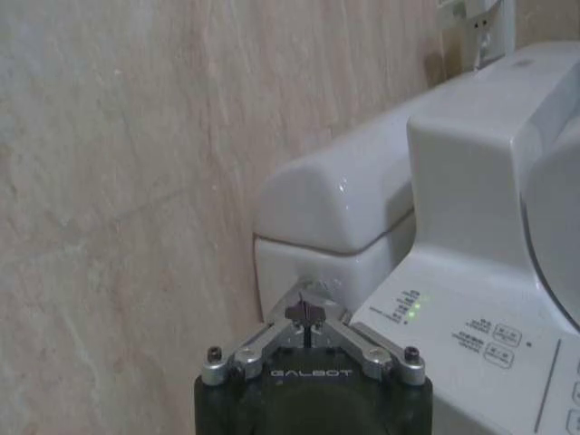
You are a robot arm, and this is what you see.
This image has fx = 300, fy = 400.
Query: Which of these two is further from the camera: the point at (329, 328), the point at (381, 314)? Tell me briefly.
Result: I think the point at (381, 314).
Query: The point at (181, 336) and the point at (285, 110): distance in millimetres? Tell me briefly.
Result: roughly 263mm
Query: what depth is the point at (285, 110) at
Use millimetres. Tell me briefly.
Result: Estimated at 424mm.
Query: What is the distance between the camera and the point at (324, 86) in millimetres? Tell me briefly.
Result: About 472mm.
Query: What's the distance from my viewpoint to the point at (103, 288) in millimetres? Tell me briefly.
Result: It's 290mm away.
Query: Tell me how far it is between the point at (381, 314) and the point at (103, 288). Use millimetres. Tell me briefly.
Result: It comes to 263mm.
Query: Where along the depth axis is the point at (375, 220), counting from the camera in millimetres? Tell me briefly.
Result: Its depth is about 309mm.
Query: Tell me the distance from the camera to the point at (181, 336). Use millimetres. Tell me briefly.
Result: It's about 339mm away.
